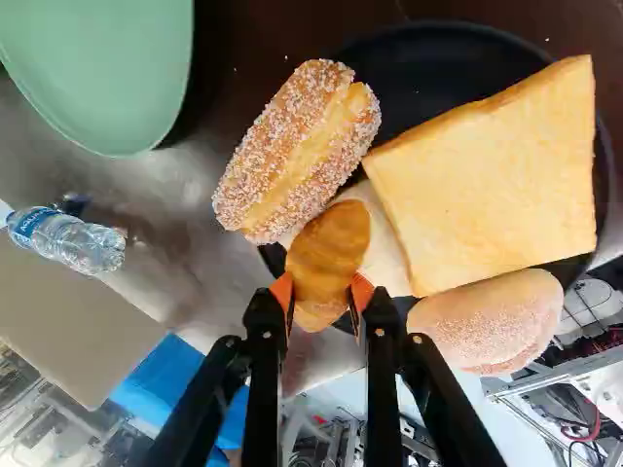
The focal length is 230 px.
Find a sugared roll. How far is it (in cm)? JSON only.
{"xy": [297, 151], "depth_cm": 12.3}
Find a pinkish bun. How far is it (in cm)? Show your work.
Position in the image: (492, 315)
Edges: (478, 282), (503, 373)
Span in the image = sqrt((503 - 478)^2 + (373 - 282)^2) = 94 px
Actual span: about 6.5 cm
Distance from the camera = focal length * actual span / span in the image = 230 * 6.5 / 94 = 15.9 cm
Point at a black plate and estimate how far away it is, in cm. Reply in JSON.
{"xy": [418, 54], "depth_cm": 13.2}
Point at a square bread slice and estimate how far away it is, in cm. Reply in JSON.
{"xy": [492, 175], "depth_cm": 12.8}
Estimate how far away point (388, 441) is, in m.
0.083
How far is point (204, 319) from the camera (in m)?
0.361
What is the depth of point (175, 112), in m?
0.183
